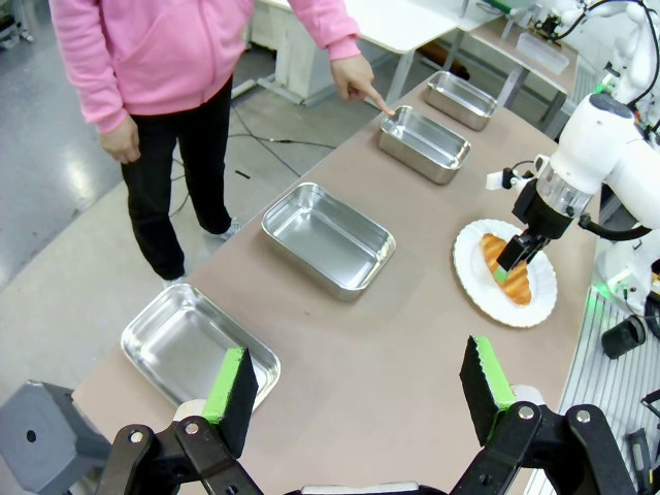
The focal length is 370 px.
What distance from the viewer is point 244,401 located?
0.12 metres

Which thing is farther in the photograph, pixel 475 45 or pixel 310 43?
pixel 475 45

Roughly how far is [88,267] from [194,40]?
1211 millimetres

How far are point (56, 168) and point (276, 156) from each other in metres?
1.26

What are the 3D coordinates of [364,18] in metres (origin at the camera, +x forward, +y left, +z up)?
(1.177, -0.126, 0.857)

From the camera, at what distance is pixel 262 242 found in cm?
57.5

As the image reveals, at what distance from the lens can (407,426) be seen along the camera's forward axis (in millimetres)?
461

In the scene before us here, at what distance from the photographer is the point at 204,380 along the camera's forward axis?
448 mm

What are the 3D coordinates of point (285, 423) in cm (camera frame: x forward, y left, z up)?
(44.0, 5.7, -21.6)

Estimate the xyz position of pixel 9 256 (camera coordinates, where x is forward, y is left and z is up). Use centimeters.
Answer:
(133.4, 154.8, -1.6)

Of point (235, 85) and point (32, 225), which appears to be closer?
point (32, 225)

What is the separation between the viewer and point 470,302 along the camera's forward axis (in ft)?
1.93

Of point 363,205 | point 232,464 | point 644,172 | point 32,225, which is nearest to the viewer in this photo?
point 232,464

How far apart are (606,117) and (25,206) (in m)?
2.25

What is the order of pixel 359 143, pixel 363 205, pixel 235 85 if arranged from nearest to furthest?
pixel 363 205
pixel 359 143
pixel 235 85

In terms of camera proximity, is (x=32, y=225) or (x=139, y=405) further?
(x=32, y=225)

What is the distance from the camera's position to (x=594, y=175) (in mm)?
408

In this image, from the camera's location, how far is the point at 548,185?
1.531 ft

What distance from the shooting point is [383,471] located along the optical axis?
0.42 m

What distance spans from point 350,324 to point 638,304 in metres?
0.91

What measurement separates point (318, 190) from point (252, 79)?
1.97 m

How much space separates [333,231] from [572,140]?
15.33 inches

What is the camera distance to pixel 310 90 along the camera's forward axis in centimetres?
212.8
